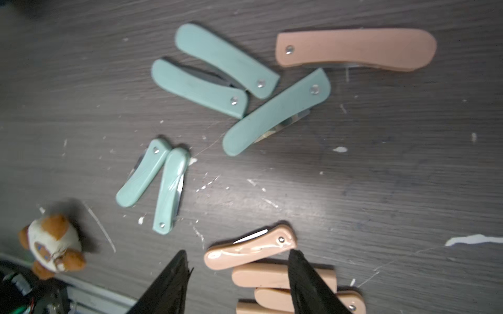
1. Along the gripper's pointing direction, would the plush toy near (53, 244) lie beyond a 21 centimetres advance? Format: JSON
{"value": false}
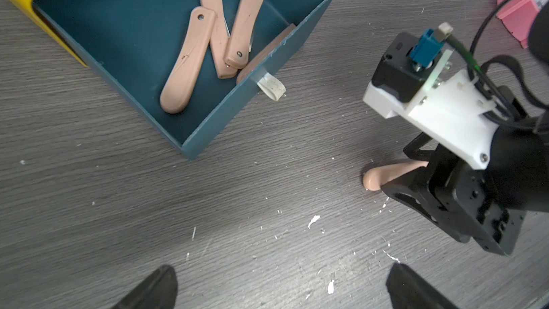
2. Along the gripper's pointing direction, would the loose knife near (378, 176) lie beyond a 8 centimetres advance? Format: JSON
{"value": true}
